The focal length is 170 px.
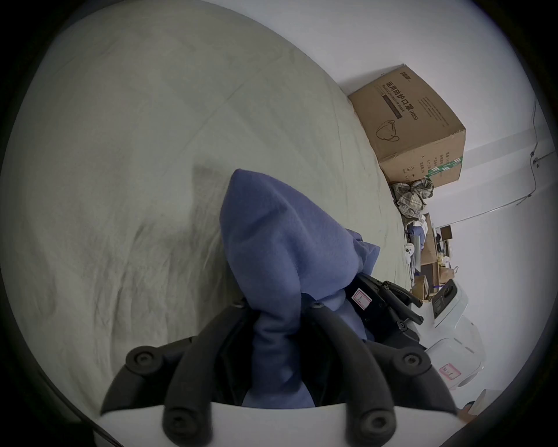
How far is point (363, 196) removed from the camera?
0.33 m

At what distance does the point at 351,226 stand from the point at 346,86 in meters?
1.07

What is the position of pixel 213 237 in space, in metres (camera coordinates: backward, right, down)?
(-0.107, -0.045, 0.009)

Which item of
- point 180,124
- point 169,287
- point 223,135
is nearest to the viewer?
point 169,287

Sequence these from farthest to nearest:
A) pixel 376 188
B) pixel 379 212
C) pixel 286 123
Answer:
pixel 376 188
pixel 379 212
pixel 286 123

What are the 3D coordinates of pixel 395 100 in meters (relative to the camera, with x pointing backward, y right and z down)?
(-0.567, 0.624, -0.660)

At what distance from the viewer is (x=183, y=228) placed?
94mm

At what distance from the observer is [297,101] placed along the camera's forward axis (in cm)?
24.4

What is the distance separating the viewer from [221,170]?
121 mm

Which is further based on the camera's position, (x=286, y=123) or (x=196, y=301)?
(x=286, y=123)

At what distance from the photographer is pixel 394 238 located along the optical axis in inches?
19.63

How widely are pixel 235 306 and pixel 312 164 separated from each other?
196 mm

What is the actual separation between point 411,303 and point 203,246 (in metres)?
0.21

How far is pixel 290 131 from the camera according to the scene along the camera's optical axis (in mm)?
199

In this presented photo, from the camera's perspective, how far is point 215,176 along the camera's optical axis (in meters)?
0.12

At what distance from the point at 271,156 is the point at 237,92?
0.316 feet

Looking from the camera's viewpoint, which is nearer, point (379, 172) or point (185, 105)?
point (185, 105)

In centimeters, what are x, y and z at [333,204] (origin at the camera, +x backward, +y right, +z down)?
(-22.6, 7.7, -2.8)

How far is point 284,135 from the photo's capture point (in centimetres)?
18.8

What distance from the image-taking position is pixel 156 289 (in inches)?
2.89

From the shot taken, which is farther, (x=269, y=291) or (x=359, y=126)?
(x=359, y=126)

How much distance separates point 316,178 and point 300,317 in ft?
0.57

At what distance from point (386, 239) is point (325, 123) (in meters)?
0.35
